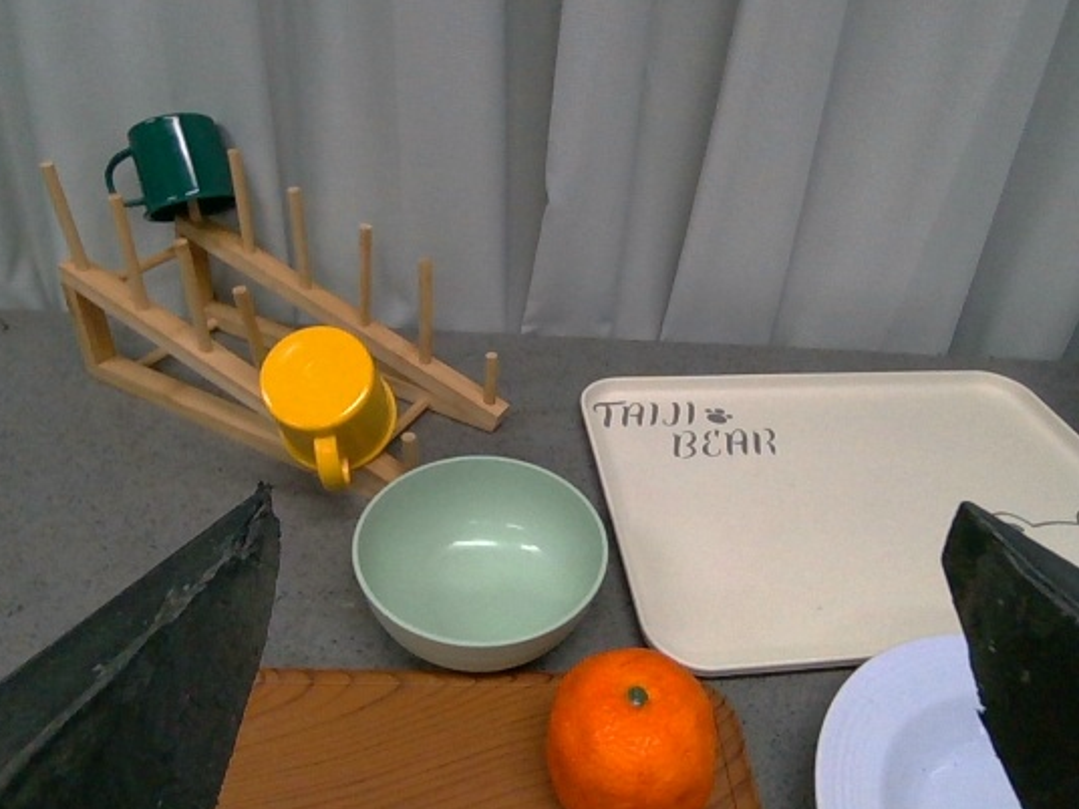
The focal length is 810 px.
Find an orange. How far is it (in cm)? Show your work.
Position in the image: (635, 743)
Opposite edges: (546, 747), (717, 747)
Span in the image = 717 - 546 = 171 px
Real span ≈ 7.0 cm
Depth = focal length · real span / span in the image = 810 · 7.0 / 171 = 33.2 cm
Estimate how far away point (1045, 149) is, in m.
0.66
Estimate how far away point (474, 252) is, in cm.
67.7
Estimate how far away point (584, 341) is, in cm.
72.7
